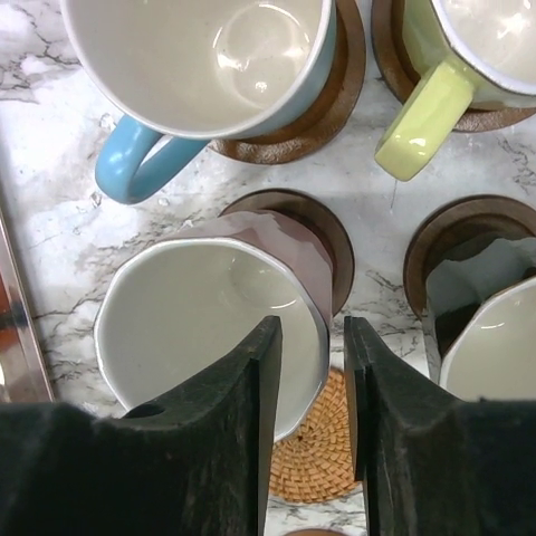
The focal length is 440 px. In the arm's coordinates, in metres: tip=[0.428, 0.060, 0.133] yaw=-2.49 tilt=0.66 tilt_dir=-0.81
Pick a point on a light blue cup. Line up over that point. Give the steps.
Light blue cup: pixel (200, 72)
Spot straight below the gripper: (318, 305)
Gap right in the image ≈ -0.063 m
Gap up in the image ≈ 0.097 m
Image right, in the arm's axes = (cos(yaw), sin(yaw)) = (cos(-2.49), sin(-2.49)) = (-0.795, -0.606)
Image up, in the arm's axes = (-sin(yaw), cos(yaw)) = (0.606, -0.795)
Move = gap right × image right + gap up × image up = -0.063 × (-0.795, -0.606) + 0.097 × (0.606, -0.795) = (0.109, -0.039) m
New position = tip + move = (0.428, 0.060) + (0.109, -0.039) = (0.537, 0.021) m
Length of the move = √(0.109² + (-0.039)²) = 0.116 m
Lined up to begin with (within 0.02 m)? 0.116 ≥ 0.02, so no
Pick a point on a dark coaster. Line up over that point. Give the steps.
Dark coaster: pixel (297, 206)
Spot straight below the gripper: (318, 305)
Gap right in the image ≈ -0.021 m
Gap up in the image ≈ 0.031 m
Image right, in the arm's axes = (cos(yaw), sin(yaw)) = (cos(-2.49), sin(-2.49)) = (-0.795, -0.606)
Image up, in the arm's axes = (-sin(yaw), cos(yaw)) = (0.606, -0.795)
Move = gap right × image right + gap up × image up = -0.021 × (-0.795, -0.606) + 0.031 × (0.606, -0.795) = (0.035, -0.012) m
New position = tip + move = (0.428, 0.060) + (0.035, -0.012) = (0.463, 0.048) m
Length of the move = √(0.035² + (-0.012)²) = 0.037 m
Lined up to begin with (within 0.02 m)? 0.037 ≥ 0.02, so no
